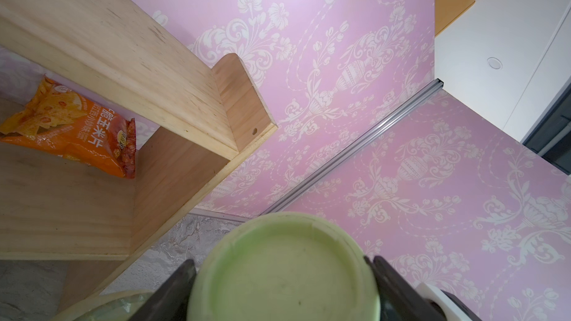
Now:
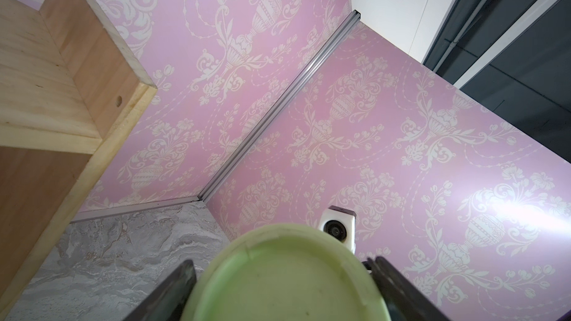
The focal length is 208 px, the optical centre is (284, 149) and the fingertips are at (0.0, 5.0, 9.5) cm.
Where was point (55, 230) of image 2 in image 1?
[191, 205]
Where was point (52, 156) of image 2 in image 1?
[203, 156]
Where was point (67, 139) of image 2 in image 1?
[224, 148]
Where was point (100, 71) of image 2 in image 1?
[245, 111]
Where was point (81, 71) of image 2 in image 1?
[232, 109]
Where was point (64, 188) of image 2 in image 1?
[206, 178]
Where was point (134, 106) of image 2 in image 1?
[262, 135]
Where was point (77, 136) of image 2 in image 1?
[228, 147]
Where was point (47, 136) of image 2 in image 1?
[217, 144]
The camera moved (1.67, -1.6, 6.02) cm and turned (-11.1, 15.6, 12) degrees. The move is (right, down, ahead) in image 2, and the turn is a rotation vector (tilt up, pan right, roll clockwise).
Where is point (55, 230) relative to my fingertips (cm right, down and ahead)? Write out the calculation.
In image 1: (191, 205)
Lens distortion: small
Corrected for the turn = (191, 205) rotated by (11.1, -15.6, -12) degrees = (131, 196)
Shift in x = 131 - 55 = 76 px
Pixels from centre = 131 - 284 = -153 px
Depth = (focal length * move right - pixels from centre * move ahead) / shift = (208 * 1.67 - (-153) * 6.02) / 76 = (347.36 - (-921.06)) / 76 = 1268.42 / 76 = 16.7 cm
Right of the camera ≈ -18.5 cm
Down from the camera ≈ 6.1 cm
From the fingertips = (right, down, depth) - fingertips = (-18.5, 6.1, 16.7) - (0.0, 5.0, 9.5) = (-18.5, 1.1, 7.2) cm
Would the fingertips close on that exact spot? no
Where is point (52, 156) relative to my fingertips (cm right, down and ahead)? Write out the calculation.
In image 1: (203, 156)
Lens distortion: small
Corrected for the turn = (203, 156) rotated by (11.1, -15.6, -12) degrees = (127, 140)
Shift in x = 127 - 52 = 75 px
Pixels from centre = 127 - 284 = -157 px
Depth = (focal length * move right - pixels from centre * move ahead) / shift = (208 * 1.67 - (-157) * 6.02) / 75 = (347.36 - (-945.14)) / 75 = 1292.5 / 75 = 17.2 cm
Right of the camera = (x - centre x) * depth / focal length = (52 - 284) * 17.2 / 208 = -19.2 cm
Down from the camera = (y - centre y) * depth / focal length = (156 - 149) * 17.2 / 208 = 0.6 cm
From the fingertips = (right, down, depth) - fingertips = (-19.2, 0.6, 17.2) - (0.0, 5.0, 9.5) = (-19.2, -4.4, 7.7) cm
Would the fingertips close on that exact spot? no
